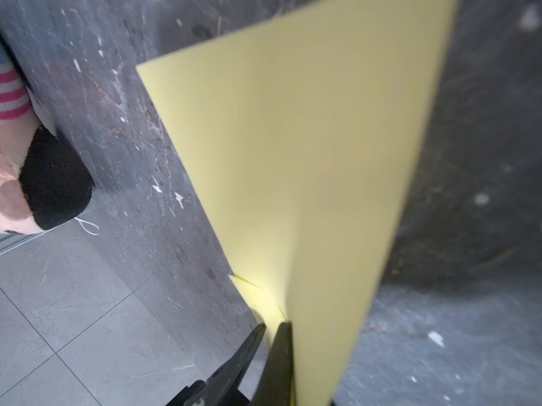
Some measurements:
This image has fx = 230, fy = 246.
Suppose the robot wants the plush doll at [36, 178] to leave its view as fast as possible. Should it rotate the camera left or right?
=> right
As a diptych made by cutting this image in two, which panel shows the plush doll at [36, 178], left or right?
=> left
